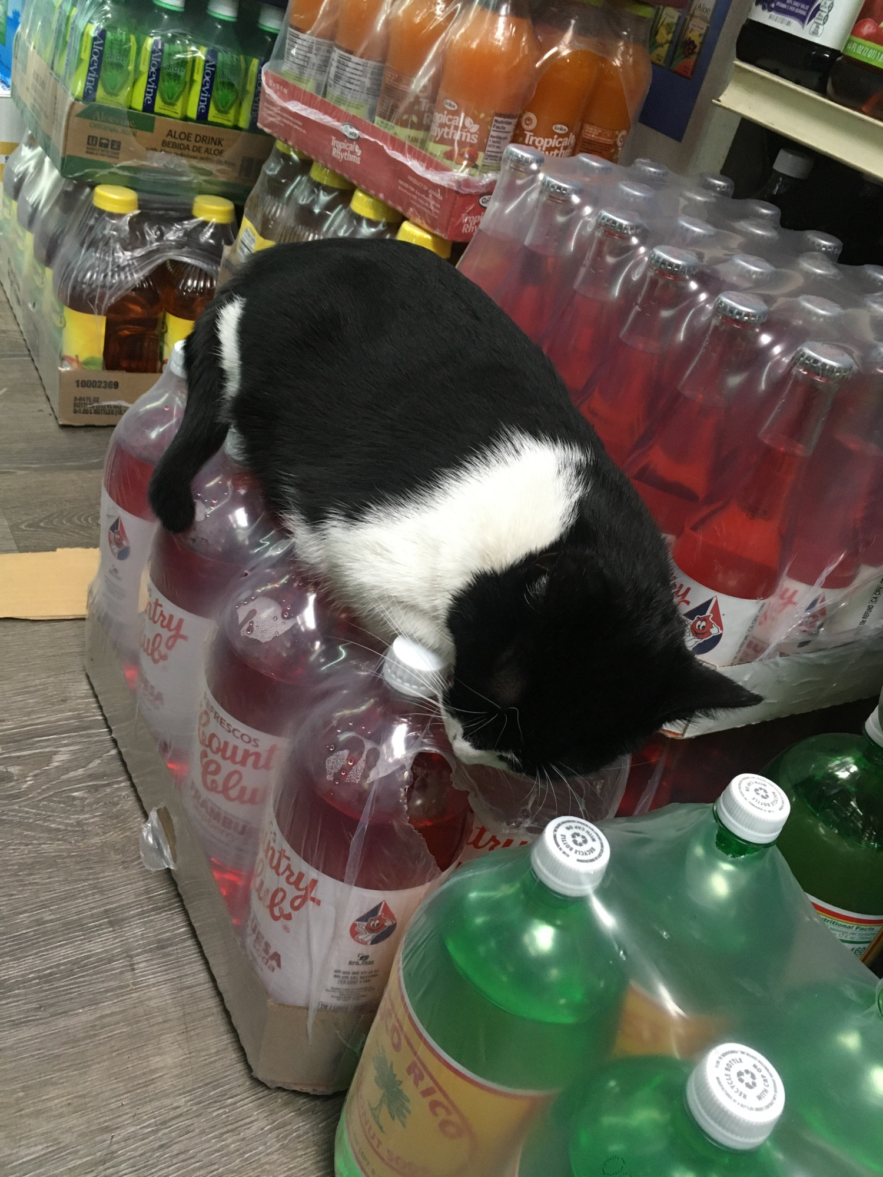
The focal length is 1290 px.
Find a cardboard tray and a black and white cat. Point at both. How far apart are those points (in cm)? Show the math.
Cardboard tray: pixel (213, 921), depth ≈ 70.1 cm
Black and white cat: pixel (446, 494), depth ≈ 65.9 cm
Difference in the image plane ≈ 26.1 cm
Depth difference = 70.1 - 65.9 = 4.2 cm
Straight-line distance = sqrt(difference in the image plane^2 + depth difference^2) = sqrt(26.1^2 + 4.2^2) = 26.4 cm
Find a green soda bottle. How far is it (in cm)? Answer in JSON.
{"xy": [700, 914], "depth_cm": 54.9}
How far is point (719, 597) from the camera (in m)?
0.645
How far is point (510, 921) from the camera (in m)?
0.523
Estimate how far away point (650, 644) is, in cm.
59.7
